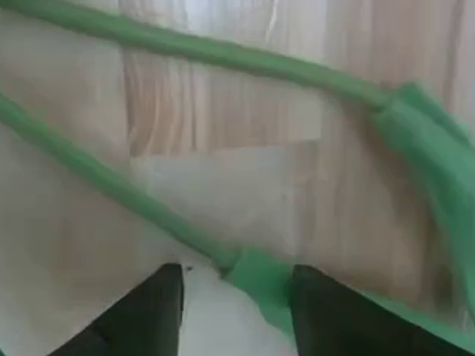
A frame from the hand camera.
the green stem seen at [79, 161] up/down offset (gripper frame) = 1.3 inches up
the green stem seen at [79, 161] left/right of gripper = left
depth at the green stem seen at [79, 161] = 3.4 inches
